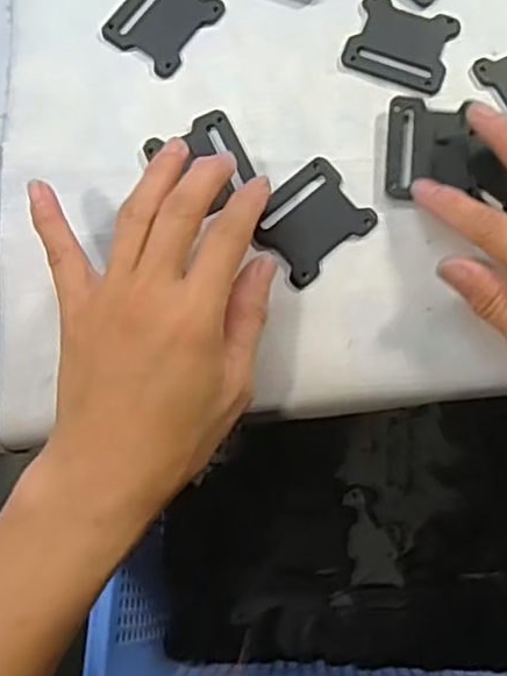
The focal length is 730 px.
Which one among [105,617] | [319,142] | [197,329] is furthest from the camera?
[105,617]

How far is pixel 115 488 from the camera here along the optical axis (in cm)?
27.8

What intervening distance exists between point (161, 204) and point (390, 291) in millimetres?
115

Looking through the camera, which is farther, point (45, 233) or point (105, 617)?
point (105, 617)

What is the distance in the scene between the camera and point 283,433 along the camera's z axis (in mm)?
441

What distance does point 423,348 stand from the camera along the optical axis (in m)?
0.338

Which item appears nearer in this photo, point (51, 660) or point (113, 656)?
point (51, 660)

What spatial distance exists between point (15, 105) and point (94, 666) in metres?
0.280

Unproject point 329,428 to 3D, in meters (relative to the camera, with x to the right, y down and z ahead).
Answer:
(0.046, 0.052, 0.447)

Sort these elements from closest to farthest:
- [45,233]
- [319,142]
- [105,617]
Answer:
[45,233] < [319,142] < [105,617]

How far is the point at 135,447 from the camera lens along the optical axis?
0.908 ft

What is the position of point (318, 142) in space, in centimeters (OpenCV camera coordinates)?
(3.2, -9.6, 34.8)

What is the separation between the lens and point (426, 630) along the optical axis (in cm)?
44.8

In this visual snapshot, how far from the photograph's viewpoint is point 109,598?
407 millimetres

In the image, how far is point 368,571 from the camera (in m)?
0.444

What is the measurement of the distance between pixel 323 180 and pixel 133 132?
9.7cm

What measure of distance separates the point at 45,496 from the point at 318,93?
21.8cm

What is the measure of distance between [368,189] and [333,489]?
187 millimetres

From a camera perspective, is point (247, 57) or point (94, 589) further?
point (247, 57)

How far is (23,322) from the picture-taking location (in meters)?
0.351

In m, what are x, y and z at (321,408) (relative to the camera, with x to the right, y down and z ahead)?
(0.031, 0.031, 0.340)

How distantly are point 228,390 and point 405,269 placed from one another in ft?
0.346

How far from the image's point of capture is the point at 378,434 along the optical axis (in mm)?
451
